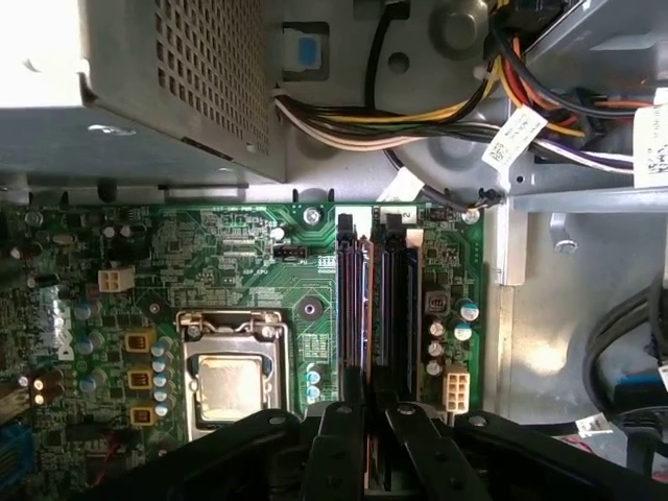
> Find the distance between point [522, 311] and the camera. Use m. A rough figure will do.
I'd estimate 0.21 metres.
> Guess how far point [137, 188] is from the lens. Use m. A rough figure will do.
That's 0.20 metres.
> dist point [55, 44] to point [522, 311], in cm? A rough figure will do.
It's about 21 centimetres.
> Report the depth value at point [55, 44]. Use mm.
47 millimetres or so.
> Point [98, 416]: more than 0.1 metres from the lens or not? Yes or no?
Yes
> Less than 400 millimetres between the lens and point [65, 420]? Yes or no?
Yes
